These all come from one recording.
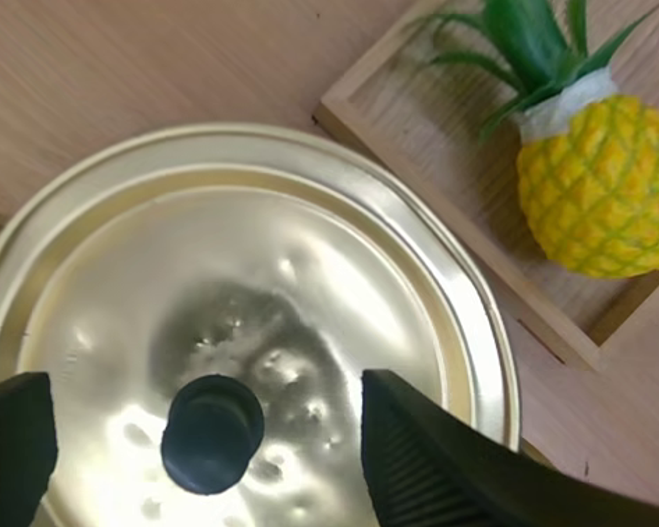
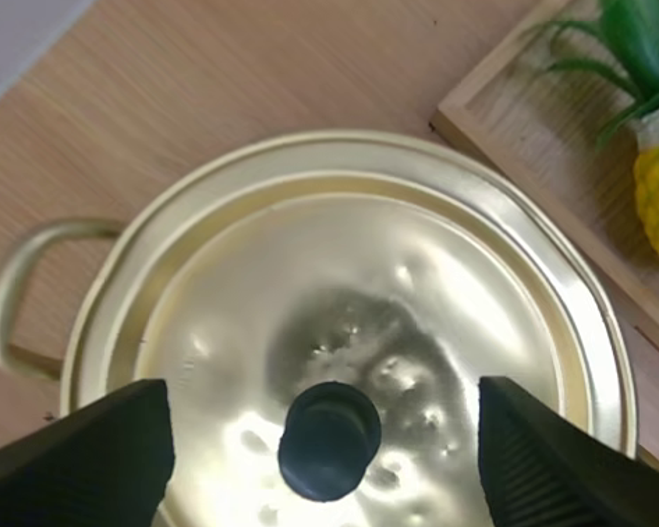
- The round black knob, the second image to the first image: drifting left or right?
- Left
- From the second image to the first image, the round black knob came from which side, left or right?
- Right
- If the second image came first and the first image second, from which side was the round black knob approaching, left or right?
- Right
